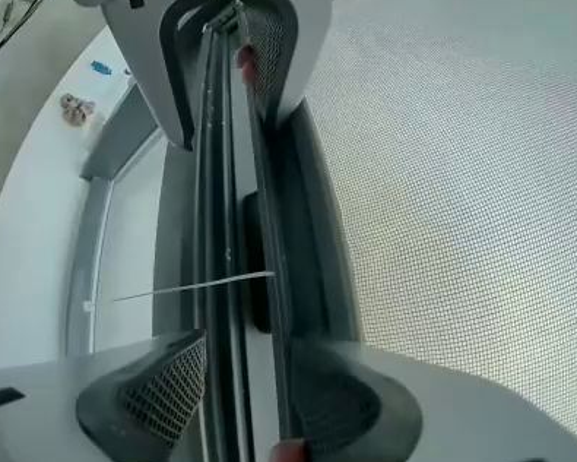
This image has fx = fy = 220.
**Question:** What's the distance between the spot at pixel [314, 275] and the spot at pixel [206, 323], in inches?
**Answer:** 3.3 inches.

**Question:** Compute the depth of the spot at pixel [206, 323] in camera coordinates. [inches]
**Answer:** 5.6 inches.

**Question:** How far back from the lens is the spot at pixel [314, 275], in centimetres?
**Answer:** 11.8 centimetres.

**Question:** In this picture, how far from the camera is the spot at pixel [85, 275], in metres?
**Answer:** 0.495 metres.

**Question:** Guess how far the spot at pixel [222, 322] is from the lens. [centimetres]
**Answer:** 14.5 centimetres.

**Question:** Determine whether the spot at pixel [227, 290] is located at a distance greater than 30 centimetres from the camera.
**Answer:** No.

